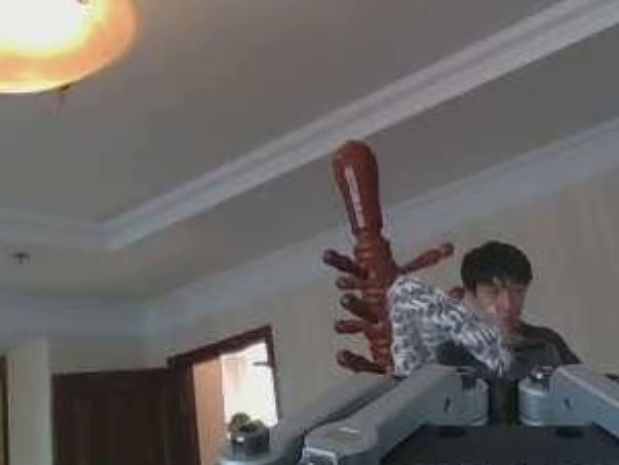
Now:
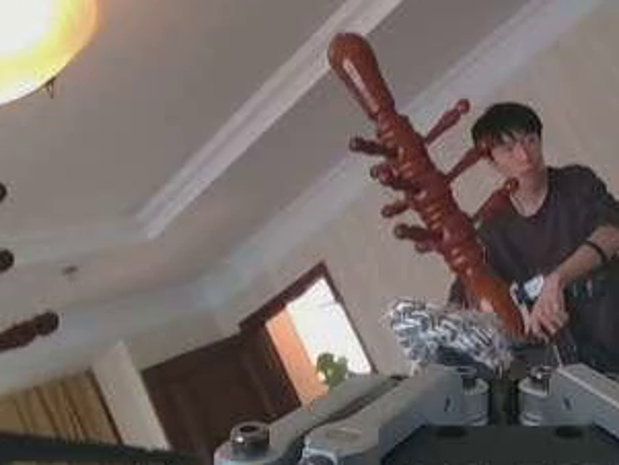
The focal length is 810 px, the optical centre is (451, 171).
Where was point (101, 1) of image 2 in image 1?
[139, 28]
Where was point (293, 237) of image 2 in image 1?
[248, 292]
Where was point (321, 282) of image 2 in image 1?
[261, 345]
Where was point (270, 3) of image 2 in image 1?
[302, 71]
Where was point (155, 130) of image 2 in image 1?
[151, 152]
